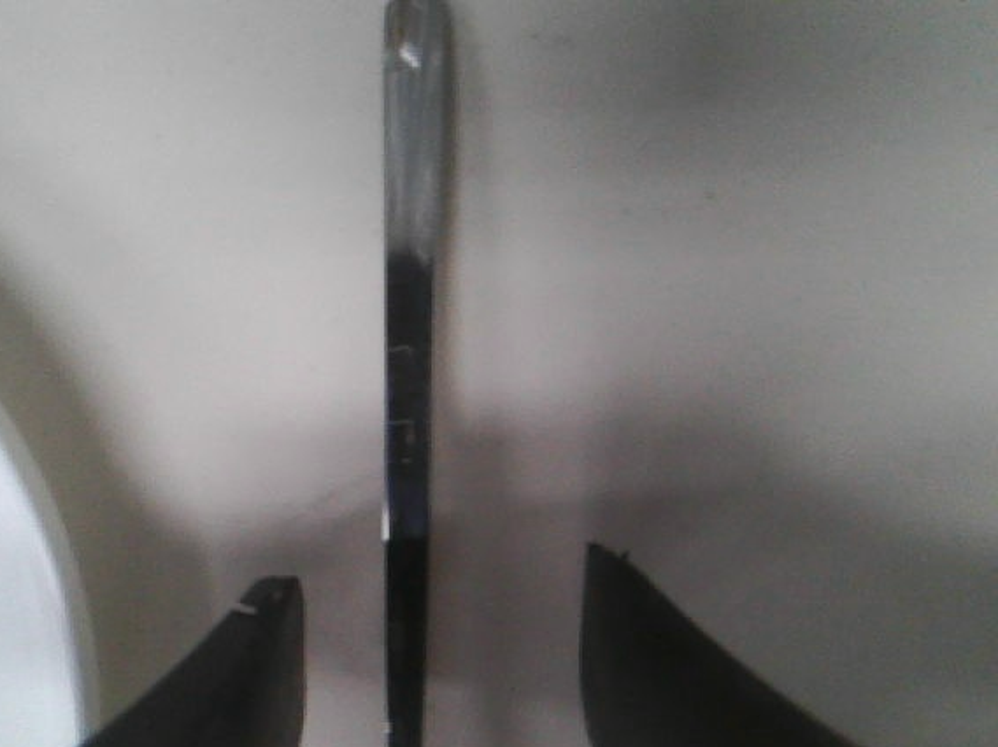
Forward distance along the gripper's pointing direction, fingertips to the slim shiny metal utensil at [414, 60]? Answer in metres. Something like 0.039m.
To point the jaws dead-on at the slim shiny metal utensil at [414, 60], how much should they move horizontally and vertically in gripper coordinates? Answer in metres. It's 0.006m to the left and 0.073m up in the gripper's frame.
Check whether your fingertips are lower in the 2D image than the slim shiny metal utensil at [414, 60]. Yes.
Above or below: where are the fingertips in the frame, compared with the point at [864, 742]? The fingertips appear above the point at [864, 742] in the frame.
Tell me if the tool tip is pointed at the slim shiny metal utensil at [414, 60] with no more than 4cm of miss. no
